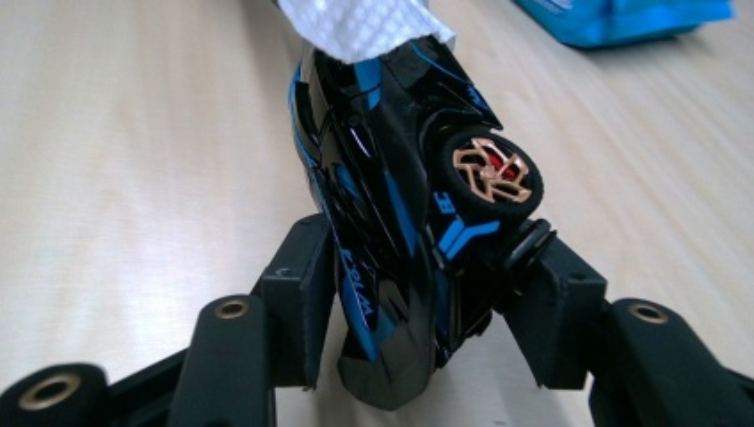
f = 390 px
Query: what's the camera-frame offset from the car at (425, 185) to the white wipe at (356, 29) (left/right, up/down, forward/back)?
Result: 1.3 cm to the left / 3.5 cm up / 1.5 cm forward.
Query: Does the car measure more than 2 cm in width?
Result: Yes.
